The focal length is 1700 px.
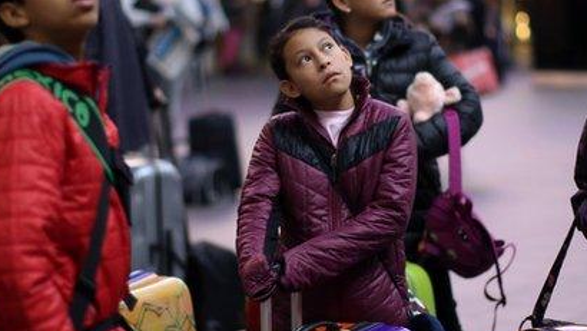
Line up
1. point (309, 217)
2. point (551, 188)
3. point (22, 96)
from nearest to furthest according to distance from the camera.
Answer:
point (22, 96), point (309, 217), point (551, 188)

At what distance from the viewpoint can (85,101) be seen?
3702mm

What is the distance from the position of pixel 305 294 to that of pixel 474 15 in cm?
2039

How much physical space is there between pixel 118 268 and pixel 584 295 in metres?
5.28

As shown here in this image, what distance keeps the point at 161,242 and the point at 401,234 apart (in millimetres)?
3483

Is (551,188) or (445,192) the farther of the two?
(551,188)

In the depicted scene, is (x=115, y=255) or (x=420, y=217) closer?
(x=115, y=255)

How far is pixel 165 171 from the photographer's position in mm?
8519

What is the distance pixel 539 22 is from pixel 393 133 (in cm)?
2103

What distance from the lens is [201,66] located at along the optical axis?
86.1ft

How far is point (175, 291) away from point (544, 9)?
831 inches

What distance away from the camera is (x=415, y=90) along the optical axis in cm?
607

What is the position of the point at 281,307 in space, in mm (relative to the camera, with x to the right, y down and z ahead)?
(-37, 427, 5118)

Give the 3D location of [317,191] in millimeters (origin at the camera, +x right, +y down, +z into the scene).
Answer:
(70, 76, 5031)

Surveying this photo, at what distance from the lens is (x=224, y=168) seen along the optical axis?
13448 millimetres

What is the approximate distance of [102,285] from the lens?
3677 mm

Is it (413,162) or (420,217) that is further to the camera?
(420,217)

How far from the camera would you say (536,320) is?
4.90 m

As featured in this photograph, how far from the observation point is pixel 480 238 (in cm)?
599

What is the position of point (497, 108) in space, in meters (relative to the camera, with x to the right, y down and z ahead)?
(2.47, -0.69, 20.47)

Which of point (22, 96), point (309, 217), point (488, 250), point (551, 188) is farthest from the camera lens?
point (551, 188)

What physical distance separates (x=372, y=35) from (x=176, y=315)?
1640 millimetres

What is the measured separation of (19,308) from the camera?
11.1 ft
